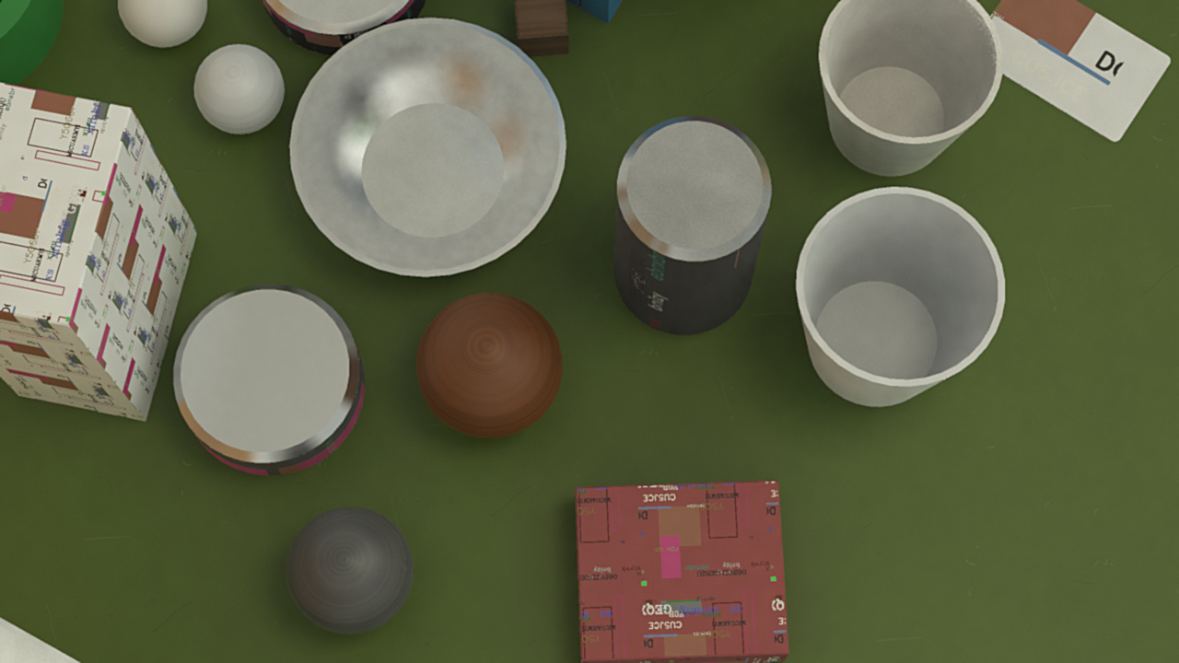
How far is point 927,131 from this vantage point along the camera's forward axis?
1.074 meters

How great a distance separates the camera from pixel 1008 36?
109.1cm

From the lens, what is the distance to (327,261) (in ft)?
3.476

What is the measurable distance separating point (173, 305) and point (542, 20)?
0.731ft

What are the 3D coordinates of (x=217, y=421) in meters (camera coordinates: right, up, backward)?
(-0.168, -0.041, -1.002)

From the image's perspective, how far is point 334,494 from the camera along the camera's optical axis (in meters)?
1.028

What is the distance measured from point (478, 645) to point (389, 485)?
3.36 inches

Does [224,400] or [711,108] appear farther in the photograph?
[711,108]

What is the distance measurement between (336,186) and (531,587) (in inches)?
8.38

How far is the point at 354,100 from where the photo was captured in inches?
41.95

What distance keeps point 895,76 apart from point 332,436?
32.6 cm

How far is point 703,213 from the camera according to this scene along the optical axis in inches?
36.91

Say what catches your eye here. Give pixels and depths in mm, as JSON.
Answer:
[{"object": "cup", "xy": [906, 78], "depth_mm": 1082}, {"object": "ball", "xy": [489, 365], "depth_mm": 977}]

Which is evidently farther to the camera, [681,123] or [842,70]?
[842,70]

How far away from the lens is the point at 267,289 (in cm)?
101.9

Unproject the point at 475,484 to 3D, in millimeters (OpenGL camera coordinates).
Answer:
(-53, -71, -1029)

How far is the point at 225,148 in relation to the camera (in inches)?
42.34

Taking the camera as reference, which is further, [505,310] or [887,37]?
[887,37]
